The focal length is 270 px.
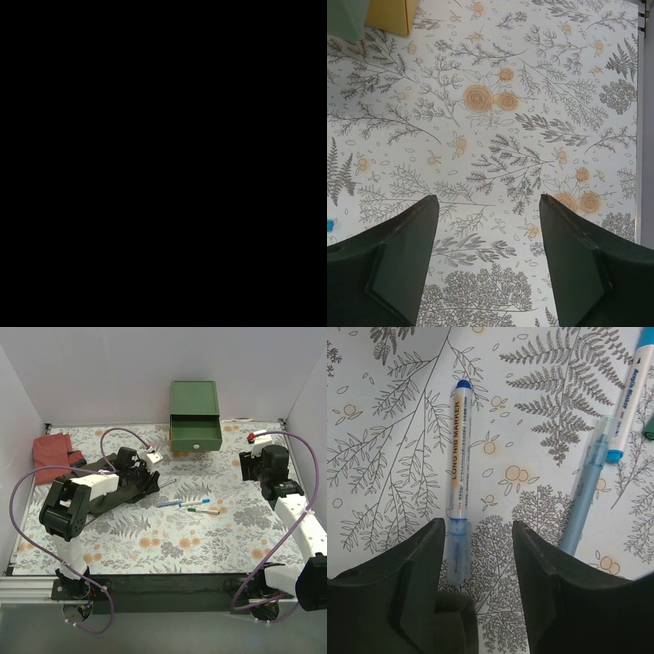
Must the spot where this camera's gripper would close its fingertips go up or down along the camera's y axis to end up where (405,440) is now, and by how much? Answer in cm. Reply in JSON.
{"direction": "up", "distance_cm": 5.3}

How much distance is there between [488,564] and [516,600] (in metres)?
0.032

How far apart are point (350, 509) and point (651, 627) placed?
17.6cm

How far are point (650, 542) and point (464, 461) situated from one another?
15.3 centimetres

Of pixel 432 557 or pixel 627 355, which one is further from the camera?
pixel 627 355

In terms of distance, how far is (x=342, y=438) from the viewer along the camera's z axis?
0.171m

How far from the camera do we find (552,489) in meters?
0.194

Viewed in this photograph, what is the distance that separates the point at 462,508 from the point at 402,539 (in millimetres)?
45

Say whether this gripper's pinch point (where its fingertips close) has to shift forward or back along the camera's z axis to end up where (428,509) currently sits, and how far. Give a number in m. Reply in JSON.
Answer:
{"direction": "forward", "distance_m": 0.029}

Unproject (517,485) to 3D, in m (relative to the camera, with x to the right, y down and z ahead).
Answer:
(0.019, -0.004, 0.190)

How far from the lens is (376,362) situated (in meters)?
0.178

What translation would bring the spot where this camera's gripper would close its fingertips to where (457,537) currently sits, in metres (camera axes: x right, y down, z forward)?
(-0.014, 0.011, 0.021)

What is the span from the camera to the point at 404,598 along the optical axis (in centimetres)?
7.1

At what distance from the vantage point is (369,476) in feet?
0.568

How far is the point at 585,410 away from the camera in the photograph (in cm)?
20.2

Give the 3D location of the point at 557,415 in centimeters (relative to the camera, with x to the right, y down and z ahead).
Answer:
(4.9, -5.5, 19.8)

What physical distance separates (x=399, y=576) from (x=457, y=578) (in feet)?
0.344

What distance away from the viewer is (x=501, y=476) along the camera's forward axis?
0.188m

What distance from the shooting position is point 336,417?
0.562 feet

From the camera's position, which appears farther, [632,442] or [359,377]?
[632,442]

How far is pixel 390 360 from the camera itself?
179mm

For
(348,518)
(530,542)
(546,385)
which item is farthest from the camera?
(546,385)

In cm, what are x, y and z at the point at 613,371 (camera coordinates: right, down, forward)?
(9.4, -9.2, 20.8)

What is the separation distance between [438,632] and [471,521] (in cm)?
7.1

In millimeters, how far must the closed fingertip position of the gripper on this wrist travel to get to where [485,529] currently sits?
36

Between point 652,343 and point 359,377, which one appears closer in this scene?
point 359,377

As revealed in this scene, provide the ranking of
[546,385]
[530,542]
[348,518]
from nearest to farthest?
[530,542] → [348,518] → [546,385]
